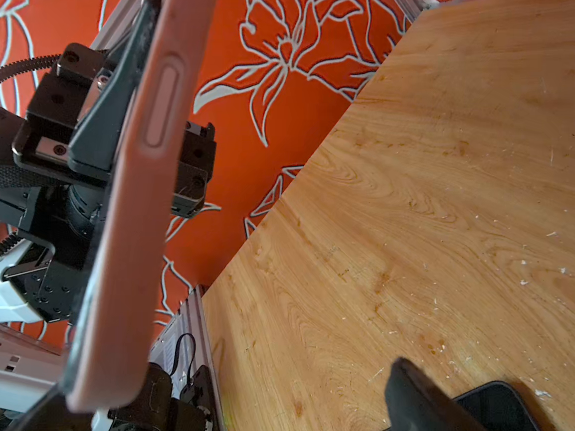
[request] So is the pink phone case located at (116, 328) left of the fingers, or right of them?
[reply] Should be left.
